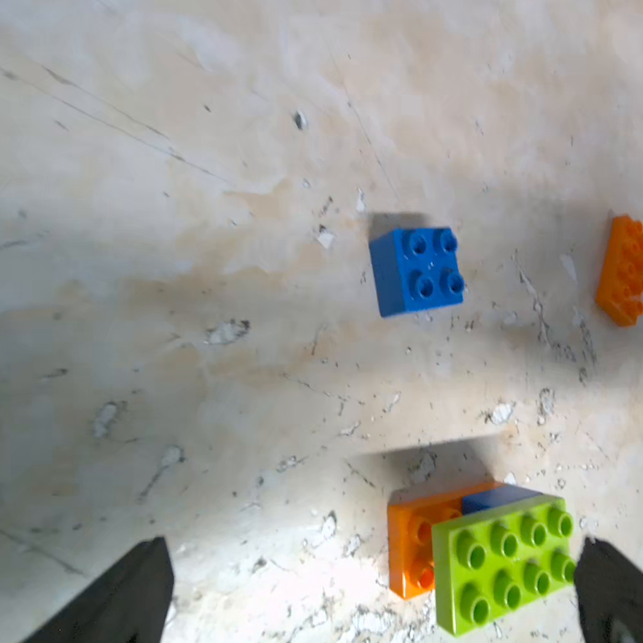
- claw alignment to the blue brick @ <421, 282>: right: 1.7 cm, up: 2.2 cm
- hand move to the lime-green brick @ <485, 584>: right: 3.7 cm, down: 5.8 cm, forward: 3.3 cm
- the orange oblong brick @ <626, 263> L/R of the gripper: right
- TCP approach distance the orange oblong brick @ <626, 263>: 19.7 cm
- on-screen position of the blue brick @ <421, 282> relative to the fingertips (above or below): above
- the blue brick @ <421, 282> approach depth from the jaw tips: 10.0 cm
